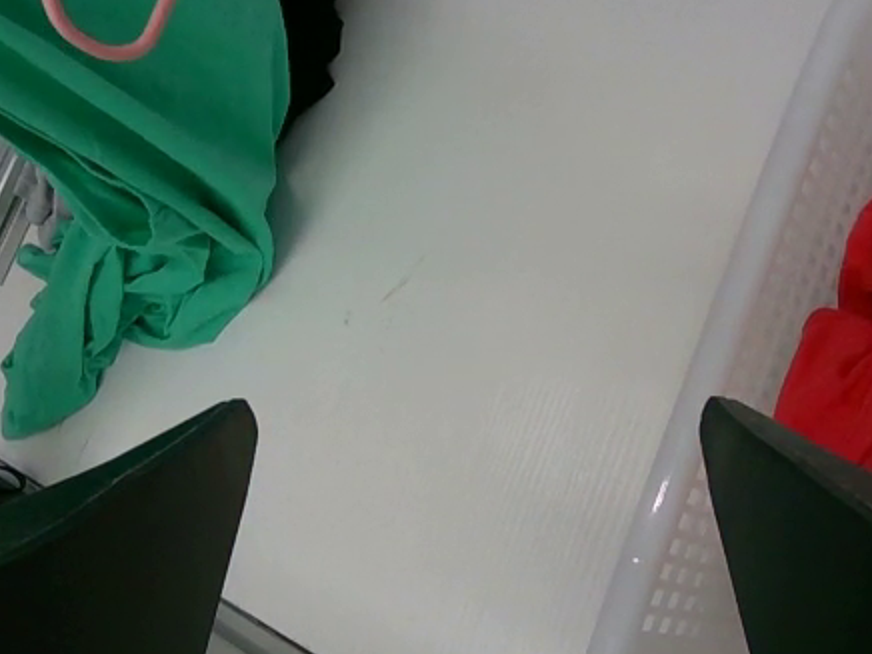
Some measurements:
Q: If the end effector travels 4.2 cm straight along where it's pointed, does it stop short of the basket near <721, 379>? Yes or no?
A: Yes.
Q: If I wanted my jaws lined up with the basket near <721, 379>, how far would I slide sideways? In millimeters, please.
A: 94 to the right
